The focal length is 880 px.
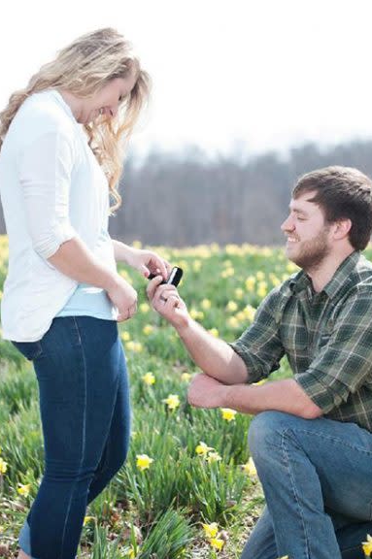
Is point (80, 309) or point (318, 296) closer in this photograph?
point (80, 309)

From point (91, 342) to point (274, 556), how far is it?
3.41 ft

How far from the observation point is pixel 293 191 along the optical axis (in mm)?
3253

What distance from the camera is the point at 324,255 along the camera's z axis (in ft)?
10.7

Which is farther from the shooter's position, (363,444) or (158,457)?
(158,457)

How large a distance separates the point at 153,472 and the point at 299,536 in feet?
3.09

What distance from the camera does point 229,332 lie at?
22.3 feet

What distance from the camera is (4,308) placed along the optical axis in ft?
9.42

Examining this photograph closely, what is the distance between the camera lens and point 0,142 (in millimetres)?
3080

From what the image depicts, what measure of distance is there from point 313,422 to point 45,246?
3.71ft

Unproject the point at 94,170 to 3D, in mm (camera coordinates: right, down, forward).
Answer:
(-303, -364, 2910)

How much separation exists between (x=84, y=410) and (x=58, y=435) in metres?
0.12

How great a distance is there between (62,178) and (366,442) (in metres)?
1.40

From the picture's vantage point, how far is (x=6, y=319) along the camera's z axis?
2.84 metres

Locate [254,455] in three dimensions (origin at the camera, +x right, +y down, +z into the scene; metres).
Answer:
(0.24, 0.61, 3.09)

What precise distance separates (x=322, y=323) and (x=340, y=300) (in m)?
0.13

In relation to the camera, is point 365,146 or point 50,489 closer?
point 50,489

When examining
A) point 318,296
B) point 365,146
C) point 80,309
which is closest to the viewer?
point 80,309

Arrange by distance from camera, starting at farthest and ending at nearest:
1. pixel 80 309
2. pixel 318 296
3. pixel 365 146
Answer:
pixel 365 146
pixel 318 296
pixel 80 309

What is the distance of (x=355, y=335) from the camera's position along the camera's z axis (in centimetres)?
301

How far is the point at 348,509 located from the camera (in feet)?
10.3

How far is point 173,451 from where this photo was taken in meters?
4.02

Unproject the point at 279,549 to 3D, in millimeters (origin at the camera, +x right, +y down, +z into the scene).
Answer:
(314, 900, 3005)
